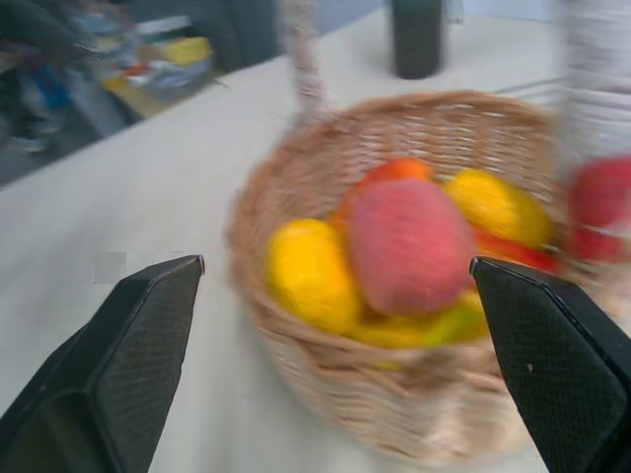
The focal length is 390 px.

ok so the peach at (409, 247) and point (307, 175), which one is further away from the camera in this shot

point (307, 175)

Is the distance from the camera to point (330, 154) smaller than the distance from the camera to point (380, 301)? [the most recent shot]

No

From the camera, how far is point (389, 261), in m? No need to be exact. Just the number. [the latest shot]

0.17

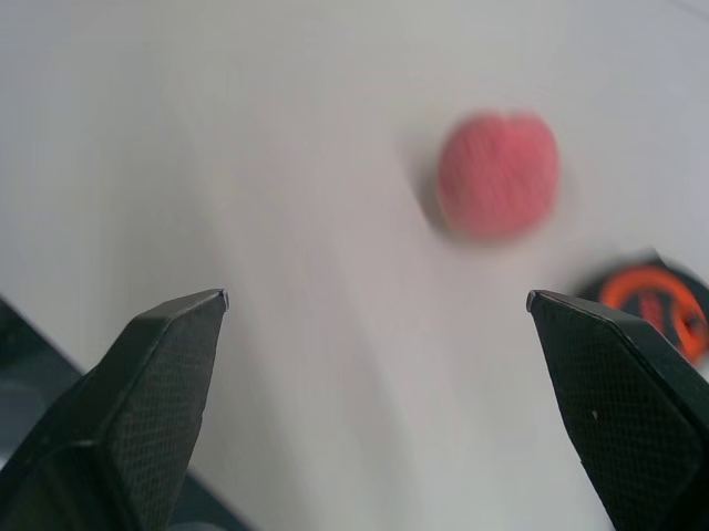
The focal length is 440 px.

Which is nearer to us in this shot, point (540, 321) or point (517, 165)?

point (540, 321)

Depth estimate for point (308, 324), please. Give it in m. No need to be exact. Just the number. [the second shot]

0.23

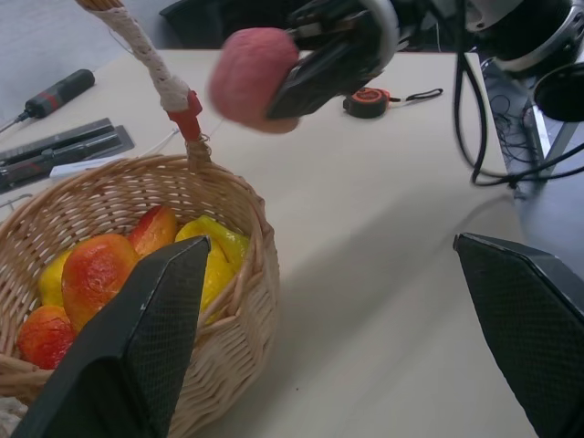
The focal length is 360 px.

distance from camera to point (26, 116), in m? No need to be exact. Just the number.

0.66

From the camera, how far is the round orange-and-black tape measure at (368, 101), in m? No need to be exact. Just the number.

0.51

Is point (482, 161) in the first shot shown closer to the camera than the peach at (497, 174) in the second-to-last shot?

No

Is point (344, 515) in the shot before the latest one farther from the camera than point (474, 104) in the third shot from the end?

No

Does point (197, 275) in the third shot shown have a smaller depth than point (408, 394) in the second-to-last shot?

Yes

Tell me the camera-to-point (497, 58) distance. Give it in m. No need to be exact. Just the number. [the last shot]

0.29

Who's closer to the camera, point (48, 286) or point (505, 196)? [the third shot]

point (48, 286)

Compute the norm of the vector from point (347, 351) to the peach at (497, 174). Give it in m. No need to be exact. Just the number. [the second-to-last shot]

0.11

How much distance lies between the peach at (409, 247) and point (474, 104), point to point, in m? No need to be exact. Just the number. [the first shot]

0.14

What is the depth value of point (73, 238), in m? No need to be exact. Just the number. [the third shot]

0.31

